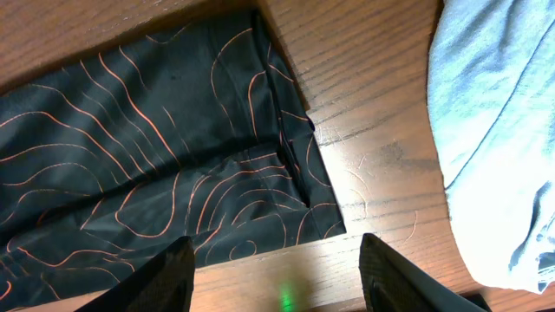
**How far would the fingers have to move in a straight line to touch the black fabric at pixel (159,148)?
Options: 9.9 inches | 4.5 inches**
4.5 inches

